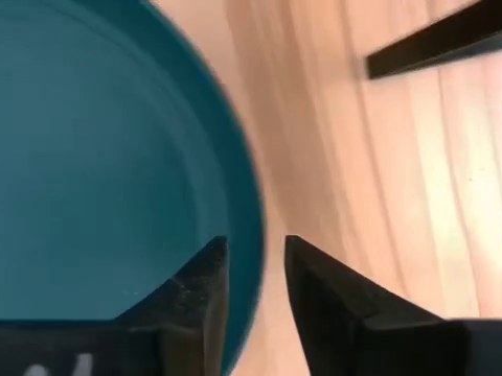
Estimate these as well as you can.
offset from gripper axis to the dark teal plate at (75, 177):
2.9 inches left / 0.4 inches up.
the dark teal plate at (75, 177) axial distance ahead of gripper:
1.5 inches.
